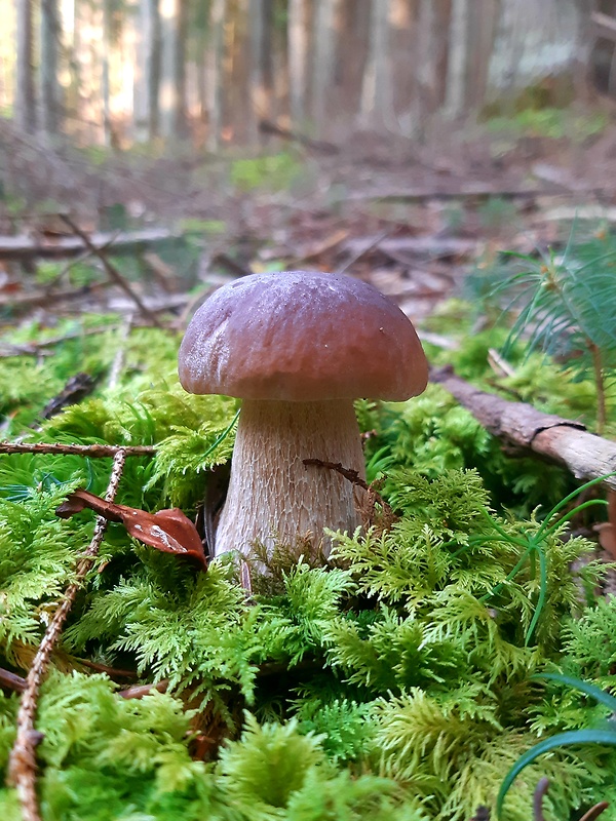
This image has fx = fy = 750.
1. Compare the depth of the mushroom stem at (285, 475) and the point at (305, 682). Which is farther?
mushroom stem at (285, 475)
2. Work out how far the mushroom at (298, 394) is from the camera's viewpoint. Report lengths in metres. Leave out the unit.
0.216
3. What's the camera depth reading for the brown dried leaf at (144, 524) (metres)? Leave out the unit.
0.229
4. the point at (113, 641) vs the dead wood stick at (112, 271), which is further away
dead wood stick at (112, 271)
